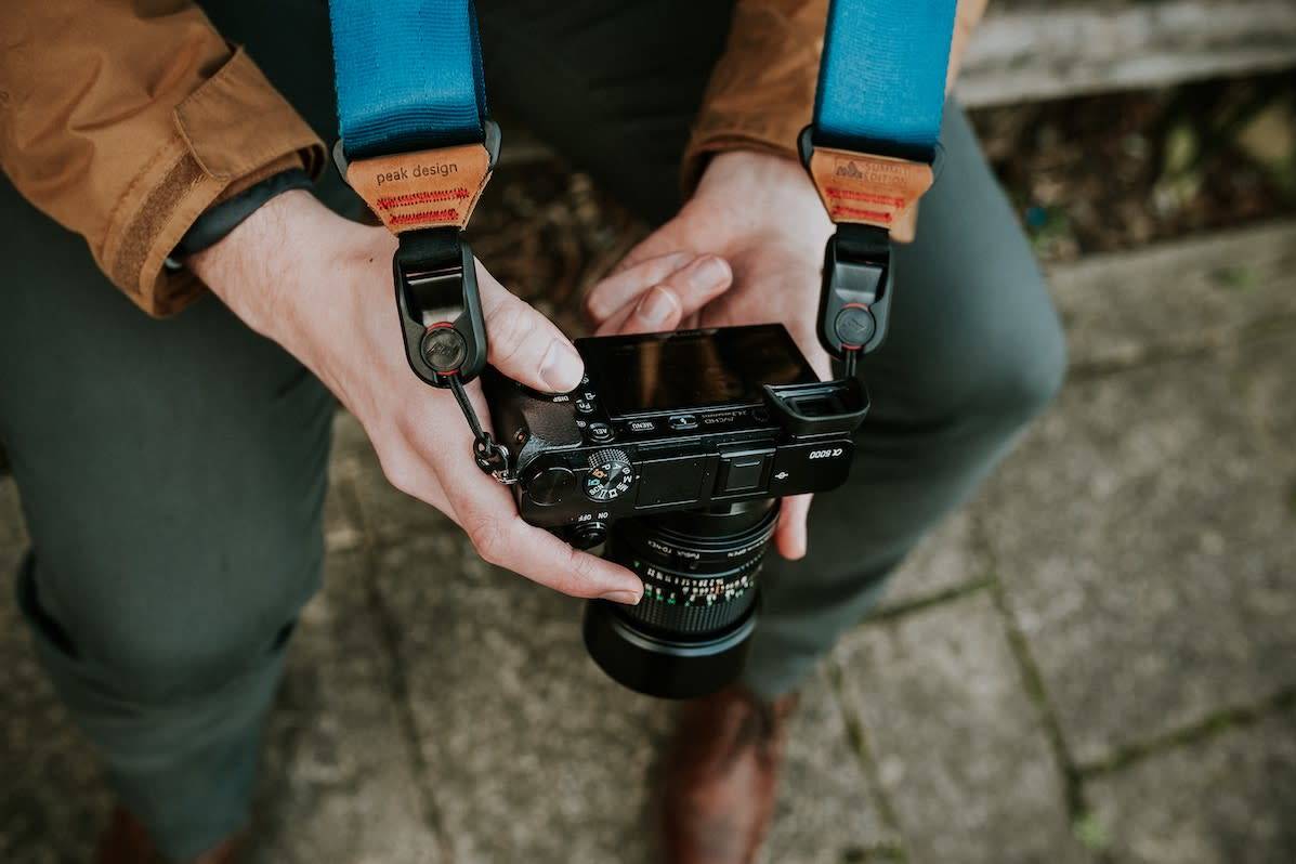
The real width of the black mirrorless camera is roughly 11.8 centimetres.
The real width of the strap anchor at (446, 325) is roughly 2.5 centimetres.
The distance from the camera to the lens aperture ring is 55.3 centimetres.
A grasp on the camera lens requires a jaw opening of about 5.6 centimetres.
